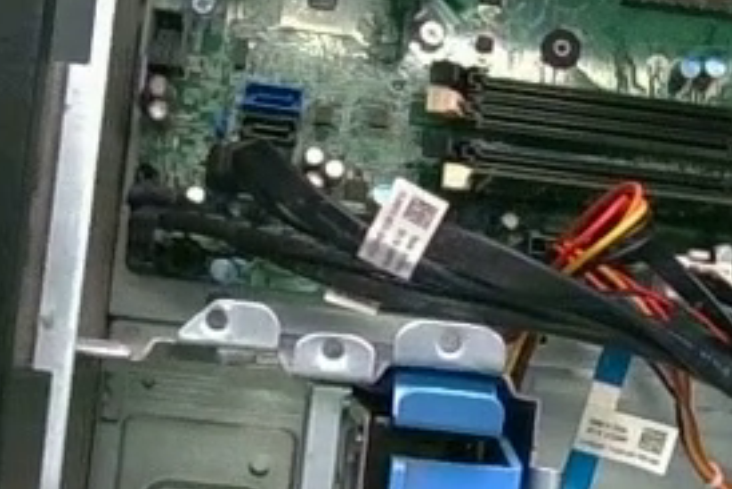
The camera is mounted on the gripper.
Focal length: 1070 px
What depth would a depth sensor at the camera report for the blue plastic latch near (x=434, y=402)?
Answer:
16 centimeters.
